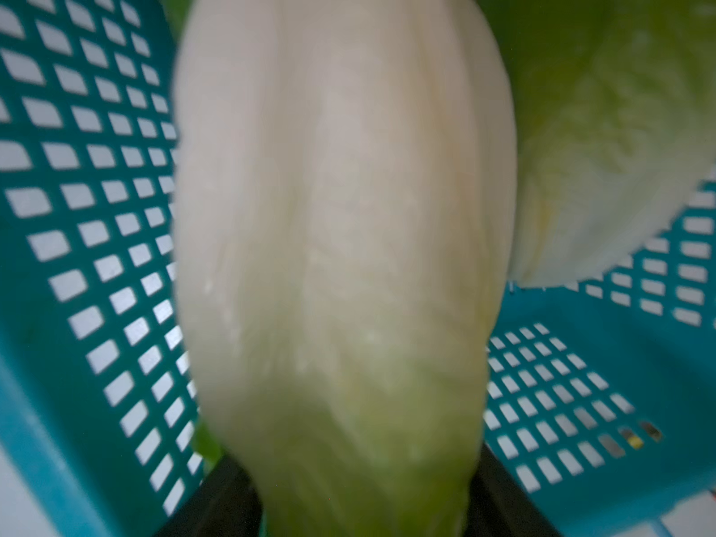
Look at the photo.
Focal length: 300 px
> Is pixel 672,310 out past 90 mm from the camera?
Yes.
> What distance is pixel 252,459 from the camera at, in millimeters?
Looks like 69 mm.
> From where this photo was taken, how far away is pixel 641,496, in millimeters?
Estimated at 126 mm.
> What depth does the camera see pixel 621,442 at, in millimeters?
Maybe 142 mm.
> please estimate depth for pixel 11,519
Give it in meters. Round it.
0.19 m, roughly.
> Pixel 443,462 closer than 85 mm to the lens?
Yes.
